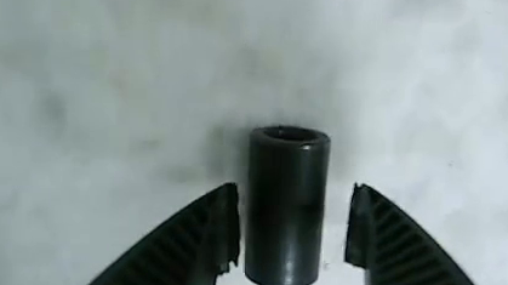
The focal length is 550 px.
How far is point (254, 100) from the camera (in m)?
0.119
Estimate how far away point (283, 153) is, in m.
0.111
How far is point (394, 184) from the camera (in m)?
0.126
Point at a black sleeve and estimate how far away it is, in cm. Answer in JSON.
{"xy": [289, 209], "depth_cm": 11.5}
